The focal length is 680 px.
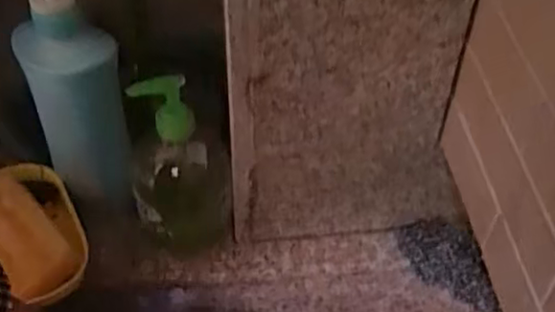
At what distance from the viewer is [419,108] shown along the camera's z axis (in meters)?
0.56

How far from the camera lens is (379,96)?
54.1 cm

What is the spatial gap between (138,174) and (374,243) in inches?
8.97

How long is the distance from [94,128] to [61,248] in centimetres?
10.5

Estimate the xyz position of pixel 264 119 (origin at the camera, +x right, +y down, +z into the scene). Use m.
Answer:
(-0.010, -0.028, 0.529)

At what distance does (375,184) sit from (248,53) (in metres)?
0.19

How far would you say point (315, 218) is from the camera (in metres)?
0.63

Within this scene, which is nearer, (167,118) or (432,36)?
(432,36)

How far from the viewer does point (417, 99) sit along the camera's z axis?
554mm

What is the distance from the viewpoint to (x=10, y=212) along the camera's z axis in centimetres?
57.1

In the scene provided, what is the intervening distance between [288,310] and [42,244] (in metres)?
0.26

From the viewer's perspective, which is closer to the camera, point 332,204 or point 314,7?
point 314,7

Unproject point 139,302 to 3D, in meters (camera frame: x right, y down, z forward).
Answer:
(-0.134, 0.144, 0.657)

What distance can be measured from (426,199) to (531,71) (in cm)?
24.5

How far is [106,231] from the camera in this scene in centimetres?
63.0

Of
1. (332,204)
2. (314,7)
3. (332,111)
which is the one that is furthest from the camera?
(332,204)

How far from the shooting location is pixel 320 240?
0.64 meters

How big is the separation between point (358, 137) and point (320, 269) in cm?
13.7

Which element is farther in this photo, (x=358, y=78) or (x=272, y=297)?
(x=272, y=297)

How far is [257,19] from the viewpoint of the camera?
49.0 centimetres

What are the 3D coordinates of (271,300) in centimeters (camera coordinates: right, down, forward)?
(-0.6, 14.6, 68.0)

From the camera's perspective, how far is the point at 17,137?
29.10 inches

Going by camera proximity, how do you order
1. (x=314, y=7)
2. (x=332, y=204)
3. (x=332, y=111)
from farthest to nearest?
(x=332, y=204)
(x=332, y=111)
(x=314, y=7)
